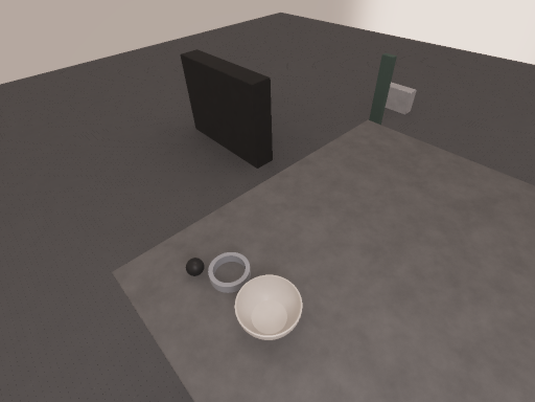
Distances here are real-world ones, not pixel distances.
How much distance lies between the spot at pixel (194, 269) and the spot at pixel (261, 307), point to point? 18 centimeters
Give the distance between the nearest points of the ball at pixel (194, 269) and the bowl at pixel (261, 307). 12 centimeters
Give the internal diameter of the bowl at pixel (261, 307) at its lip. 13 centimeters
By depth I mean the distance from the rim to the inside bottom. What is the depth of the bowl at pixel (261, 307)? 5 centimeters
